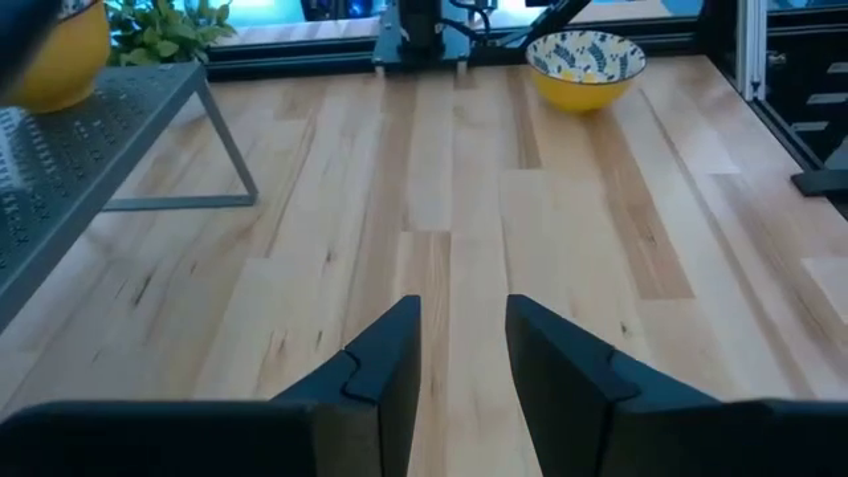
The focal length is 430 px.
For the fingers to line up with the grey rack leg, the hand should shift 19 cm left.
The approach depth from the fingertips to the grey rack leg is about 31 cm.
